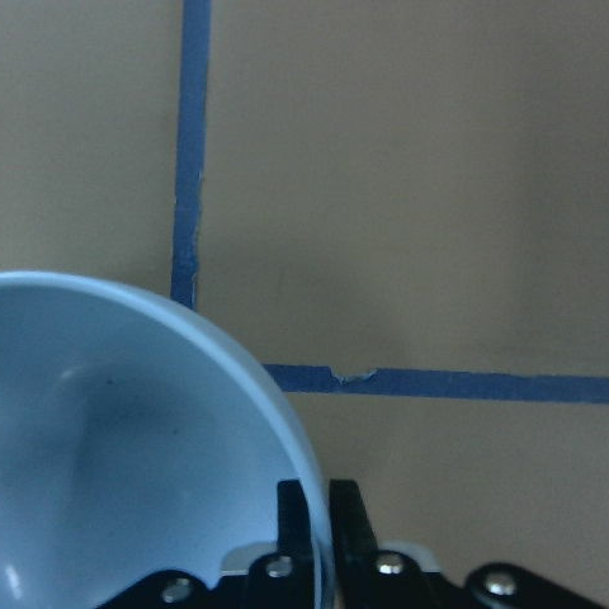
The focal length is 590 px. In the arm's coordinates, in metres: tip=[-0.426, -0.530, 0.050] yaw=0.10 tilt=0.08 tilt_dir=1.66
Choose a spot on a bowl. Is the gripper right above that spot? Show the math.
Bowl: at (52, 444)
Going straight down, the gripper lands at: (316, 517)
Offset right in the image ≈ -0.087 m
Offset up in the image ≈ 0.011 m
Image right, in the arm's axes = (cos(yaw), sin(yaw)) = (cos(0.10), sin(0.10)) = (0.995, 0.100)
Image up, in the arm's axes = (-sin(yaw), cos(yaw)) = (-0.100, 0.995)
Move = offset right × image right + offset up × image up = -0.087 × (0.995, 0.100) + 0.011 × (-0.100, 0.995) = (-0.088, 0.002) m
New position = tip + move = (-0.426, -0.530) + (-0.088, 0.002) = (-0.514, -0.528) m
Length of the move = √((-0.088)² + 0.002²) = 0.088 m
Lined up (within 0.02 m)? 0.088 ≥ 0.02, so no
